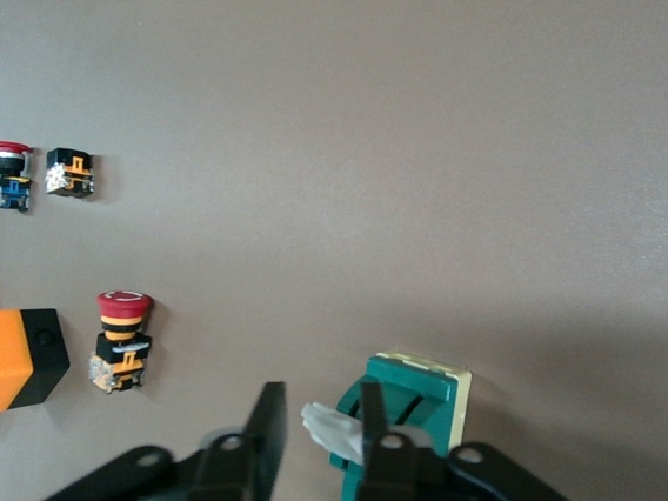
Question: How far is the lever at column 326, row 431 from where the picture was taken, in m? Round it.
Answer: 0.18 m from the camera.

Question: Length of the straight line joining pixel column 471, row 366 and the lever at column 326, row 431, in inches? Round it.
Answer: Estimated: 3 in.

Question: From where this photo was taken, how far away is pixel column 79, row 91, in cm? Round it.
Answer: Looks like 49 cm.

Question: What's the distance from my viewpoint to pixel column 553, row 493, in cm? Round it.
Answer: Pixel column 553, row 493 sits about 9 cm away.

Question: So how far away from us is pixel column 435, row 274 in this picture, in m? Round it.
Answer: 0.23 m, roughly.

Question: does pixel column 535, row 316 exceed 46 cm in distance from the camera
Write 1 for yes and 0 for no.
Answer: 0

